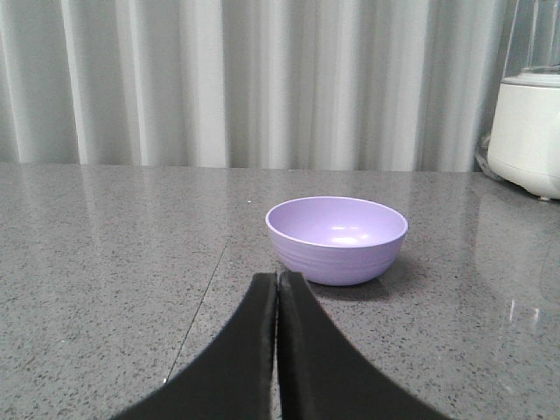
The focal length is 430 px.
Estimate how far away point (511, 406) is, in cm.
26.8
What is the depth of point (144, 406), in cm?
6.0
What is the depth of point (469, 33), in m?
0.763
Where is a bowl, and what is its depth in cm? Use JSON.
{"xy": [338, 239], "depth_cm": 46.1}
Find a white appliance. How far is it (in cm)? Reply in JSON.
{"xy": [527, 132], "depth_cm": 63.4}
